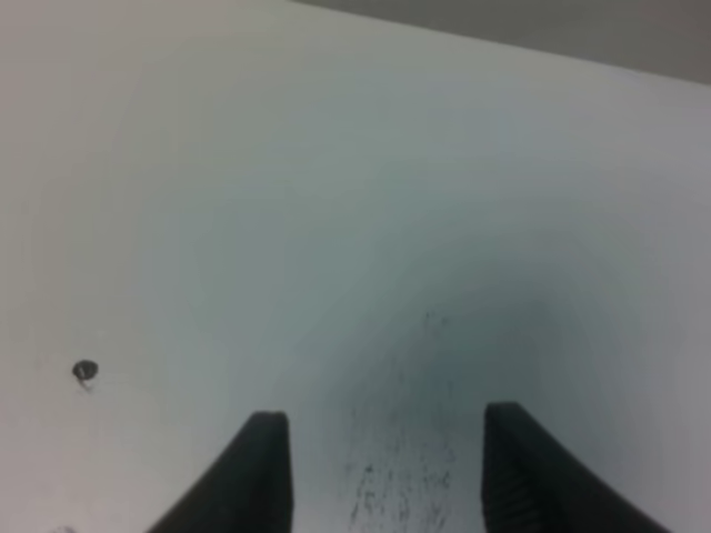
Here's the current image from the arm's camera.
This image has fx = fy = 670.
Q1. What's the camera's distance to the surface at (518, 94)? Use centimetres.
A1. 34.9cm

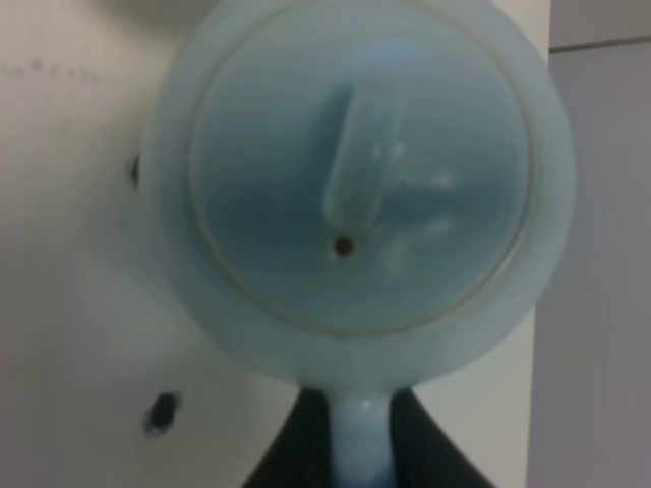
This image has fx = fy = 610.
Q2. What's the camera's distance to the surface at (121, 211)? Use centimetres.
A2. 15.7cm

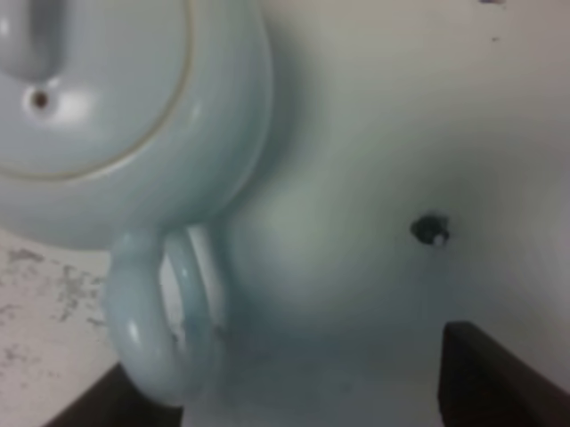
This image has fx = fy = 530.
Q3. What's the camera's distance to the surface at (504, 124)? Use centimetres.
A3. 16.0cm

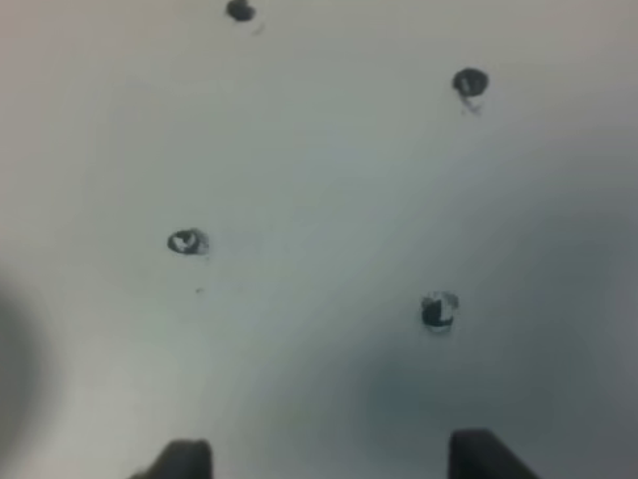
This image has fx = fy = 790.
Q4. What's the camera's distance to the surface at (495, 19)? Use centimetres.
A4. 24.9cm

